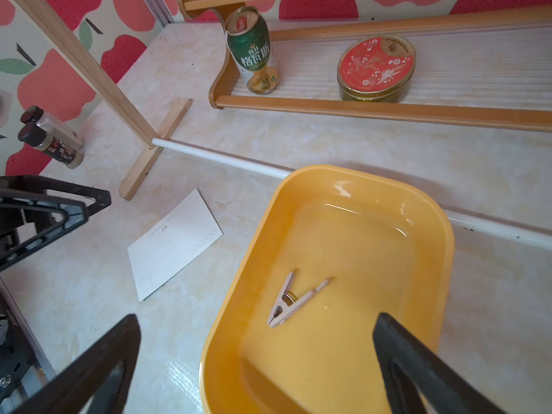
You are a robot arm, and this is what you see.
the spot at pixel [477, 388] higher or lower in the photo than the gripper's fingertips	lower
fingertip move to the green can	left 0.4 inches / up 4.3 inches / forward 13.6 inches
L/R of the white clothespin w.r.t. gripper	right
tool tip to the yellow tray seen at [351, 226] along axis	6.9 inches
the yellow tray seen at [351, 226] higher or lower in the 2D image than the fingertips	higher
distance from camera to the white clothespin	10.5 inches
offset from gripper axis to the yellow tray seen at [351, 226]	right 4.5 inches / down 2.9 inches
